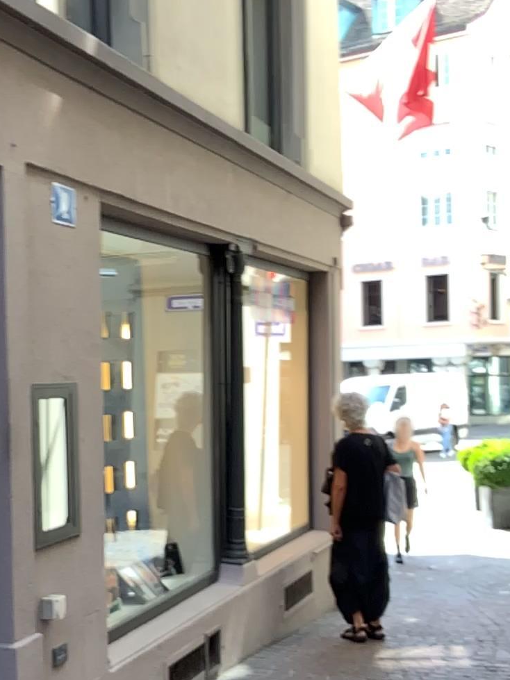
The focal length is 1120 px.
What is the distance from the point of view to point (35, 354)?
433cm

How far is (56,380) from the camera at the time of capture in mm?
4519

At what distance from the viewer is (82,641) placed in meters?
4.57

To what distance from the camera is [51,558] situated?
440cm

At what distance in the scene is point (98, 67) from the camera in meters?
4.84

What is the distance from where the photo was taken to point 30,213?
14.2 feet
